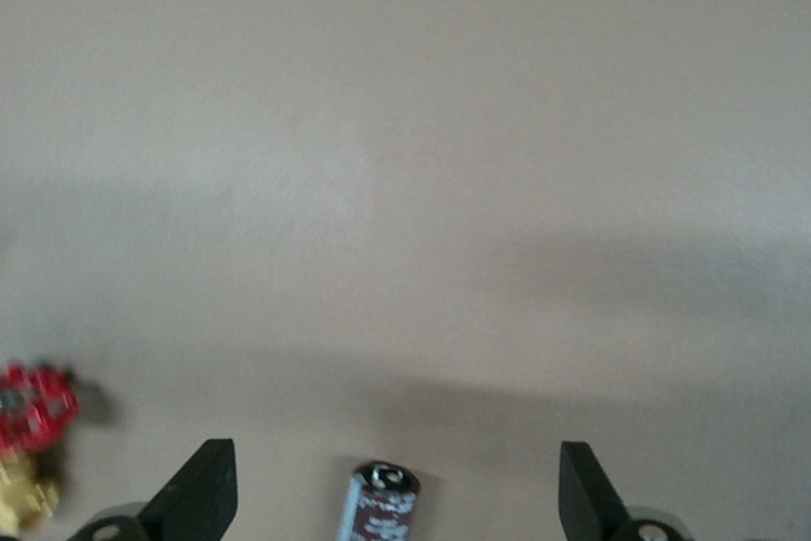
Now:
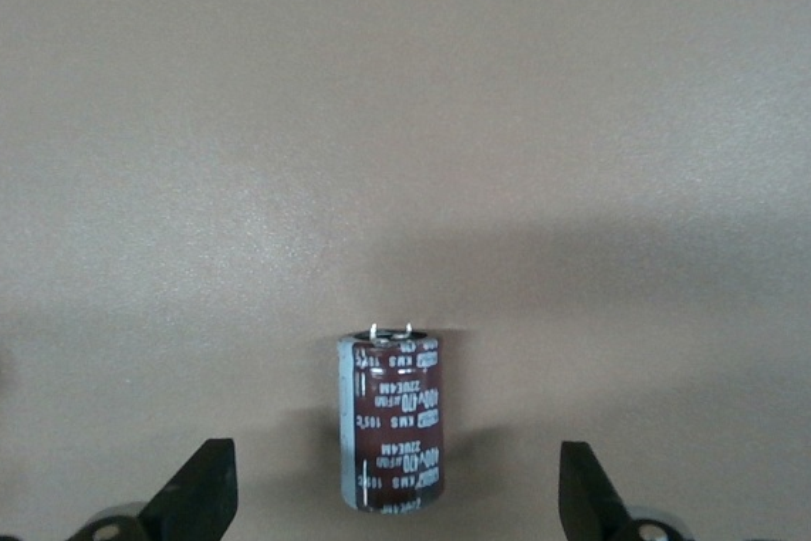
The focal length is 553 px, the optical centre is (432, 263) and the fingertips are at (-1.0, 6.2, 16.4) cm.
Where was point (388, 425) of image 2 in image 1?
out of view
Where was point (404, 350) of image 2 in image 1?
[391, 500]
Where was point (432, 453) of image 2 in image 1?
out of view
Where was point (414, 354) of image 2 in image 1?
[397, 504]
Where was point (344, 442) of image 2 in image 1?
[339, 539]
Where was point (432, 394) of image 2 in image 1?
[403, 528]
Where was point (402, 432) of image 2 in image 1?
out of view
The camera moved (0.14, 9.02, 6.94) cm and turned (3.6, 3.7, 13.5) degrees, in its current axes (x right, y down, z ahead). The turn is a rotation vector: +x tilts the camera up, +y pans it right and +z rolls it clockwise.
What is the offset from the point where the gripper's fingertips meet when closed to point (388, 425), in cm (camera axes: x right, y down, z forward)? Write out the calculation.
Match in image 1: out of view, so can't triangulate
Depth by eye ≈ 14.6 cm
Right of the camera = (x - centre x) × depth / focal length = (388 - 432) × 14.6 / 553 = -1.2 cm
Down from the camera = (y - centre y) × depth / focal length = (425 - 263) × 14.6 / 553 = 4.3 cm
Offset = (right, down, depth) - fingertips = (-1.2, 4.3, 14.6) - (-1.0, 6.2, 16.4) = (-0.2, -1.9, -1.8) cm
Between the fingers? no
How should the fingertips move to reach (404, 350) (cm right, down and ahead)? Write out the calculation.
Match in image 1: (391, 500)
Lens distortion: small
Corrected for the turn = (391, 500) rotated by (-3.6, -3.7, -13.5) degrees = (416, 550)
Shift in y = 550 - 350 = 200 px
Pixels from centre = 550 - 263 = 287 px
Depth = (focal length × move down - pixels from centre × move ahead) / shift = (553 × 9.02 - 287 × 6.94) / 200 = (4988.06 - 1991.78) / 200 = 2996.28 / 200 = 15.0 cm
Right of the camera = (x - centre x) × depth / focal length = (404 - 432) × 15.0 / 553 = -0.8 cm
Down from the camera = (y - centre y) × depth / focal length = (350 - 263) × 15.0 / 553 = 2.4 cm
Offset = (right, down, depth) - fingertips = (-0.8, 2.4, 15.0) - (-1.0, 6.2, 16.4) = (0.2, -3.8, -1.4) cm
Between the fingers? no
